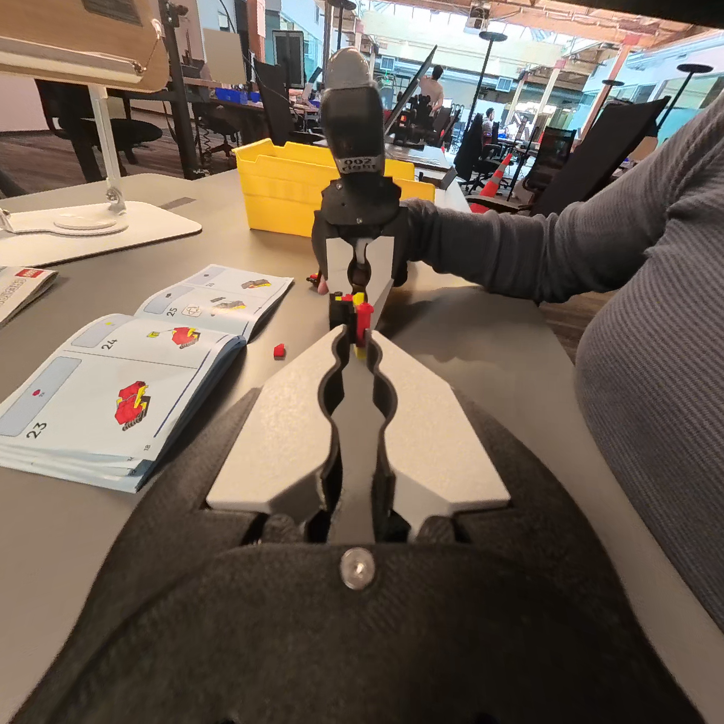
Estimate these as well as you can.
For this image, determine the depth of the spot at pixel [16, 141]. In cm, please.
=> 323.3 centimeters
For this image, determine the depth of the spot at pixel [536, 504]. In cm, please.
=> 6.4 centimeters
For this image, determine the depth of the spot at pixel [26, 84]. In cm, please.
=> 324.7 centimeters
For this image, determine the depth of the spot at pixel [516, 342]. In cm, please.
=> 33.3 centimeters
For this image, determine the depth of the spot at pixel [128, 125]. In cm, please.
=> 215.9 centimeters
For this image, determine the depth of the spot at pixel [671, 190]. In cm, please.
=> 25.4 centimeters
